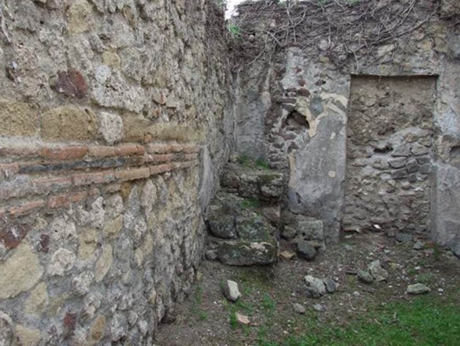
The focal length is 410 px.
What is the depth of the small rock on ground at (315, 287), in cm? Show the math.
Edges: (315, 277), (315, 297)
Actual size ≈ 19.8 cm
Apparent size = 297 - 277 = 20 px
Depth = focal length × actual size / apparent size = 410 × 19.8 / 20 = 405.9 cm
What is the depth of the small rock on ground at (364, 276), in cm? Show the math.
Edges: (357, 276), (373, 277)
Actual size ≈ 16.8 cm
Apparent size = √((373 - 357)² + (277 - 276)²) = 16 px
Depth = focal length × actual size / apparent size = 410 × 16.8 / 16 = 430.5 cm
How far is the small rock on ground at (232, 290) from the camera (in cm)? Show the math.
Edges: (232, 280), (232, 301)
Actual size ≈ 18.1 cm
Apparent size = 301 - 280 = 21 px
Depth = focal length × actual size / apparent size = 410 × 18.1 / 21 = 353.4 cm
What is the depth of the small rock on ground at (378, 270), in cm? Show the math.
Edges: (371, 261), (384, 280)
Actual size ≈ 25.2 cm
Apparent size = √((384 - 371)² + (280 - 261)²) = 23 px
Depth = focal length × actual size / apparent size = 410 × 25.2 / 23 = 449.2 cm
